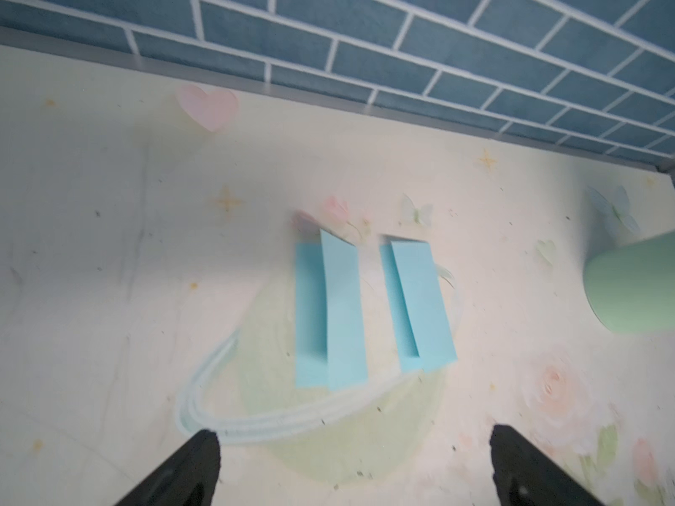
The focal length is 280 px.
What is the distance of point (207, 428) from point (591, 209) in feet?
1.848

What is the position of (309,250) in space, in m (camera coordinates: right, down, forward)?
(-0.026, -0.001, 0.270)

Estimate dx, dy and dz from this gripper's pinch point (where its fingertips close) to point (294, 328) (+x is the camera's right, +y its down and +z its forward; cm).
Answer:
(-4.2, 0.6, 15.2)

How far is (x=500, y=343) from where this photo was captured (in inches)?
11.74

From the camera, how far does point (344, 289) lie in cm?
26.7

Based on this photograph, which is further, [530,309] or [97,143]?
[530,309]

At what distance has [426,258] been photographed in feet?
0.997

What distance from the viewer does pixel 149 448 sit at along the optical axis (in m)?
0.195

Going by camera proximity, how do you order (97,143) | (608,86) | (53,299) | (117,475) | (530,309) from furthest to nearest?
(608,86)
(530,309)
(97,143)
(53,299)
(117,475)

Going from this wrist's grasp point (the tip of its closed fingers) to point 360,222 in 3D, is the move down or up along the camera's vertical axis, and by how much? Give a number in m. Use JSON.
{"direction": "up", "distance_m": 0.084}

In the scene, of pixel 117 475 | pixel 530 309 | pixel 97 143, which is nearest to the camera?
pixel 117 475

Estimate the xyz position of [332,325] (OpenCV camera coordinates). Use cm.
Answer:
(-0.4, 6.2, 25.3)

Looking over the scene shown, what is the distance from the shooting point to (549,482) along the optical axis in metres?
0.060

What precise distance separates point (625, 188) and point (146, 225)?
0.694m

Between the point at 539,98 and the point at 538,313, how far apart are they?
0.265m

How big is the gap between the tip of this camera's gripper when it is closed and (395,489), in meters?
0.192

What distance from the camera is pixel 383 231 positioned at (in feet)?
0.982

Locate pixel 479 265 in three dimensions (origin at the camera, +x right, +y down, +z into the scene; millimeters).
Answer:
(167, 15, 322)

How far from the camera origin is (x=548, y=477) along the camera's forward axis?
0.201 ft

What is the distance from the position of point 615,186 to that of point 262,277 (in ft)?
1.938

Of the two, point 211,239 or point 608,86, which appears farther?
point 608,86

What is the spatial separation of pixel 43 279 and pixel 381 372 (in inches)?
10.40

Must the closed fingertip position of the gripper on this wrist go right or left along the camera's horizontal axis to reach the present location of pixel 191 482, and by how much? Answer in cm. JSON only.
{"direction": "left", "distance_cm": 4.5}

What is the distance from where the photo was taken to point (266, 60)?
11.69 inches

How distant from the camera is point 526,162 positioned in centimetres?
40.5

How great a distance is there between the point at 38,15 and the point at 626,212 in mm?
745

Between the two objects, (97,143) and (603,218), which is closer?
(97,143)
